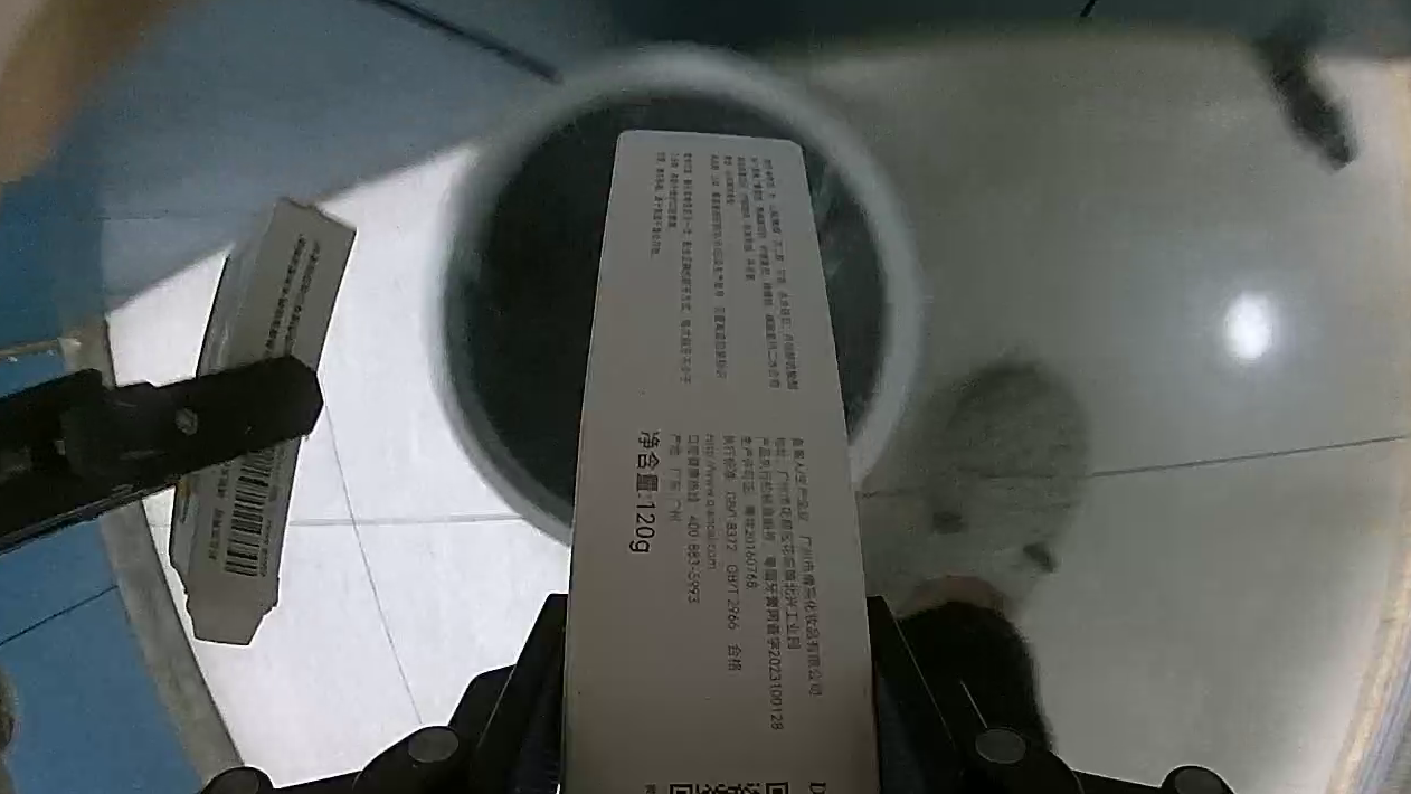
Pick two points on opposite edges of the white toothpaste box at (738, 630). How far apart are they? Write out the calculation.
Actual size ≈ 4.1 cm
Edges: (568, 632), (867, 629)
Apparent size = sqrt((867 - 568)^2 + (632 - 629)^2) = 299 px
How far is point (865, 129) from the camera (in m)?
0.461
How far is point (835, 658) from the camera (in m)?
0.090
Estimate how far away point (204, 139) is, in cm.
31.2
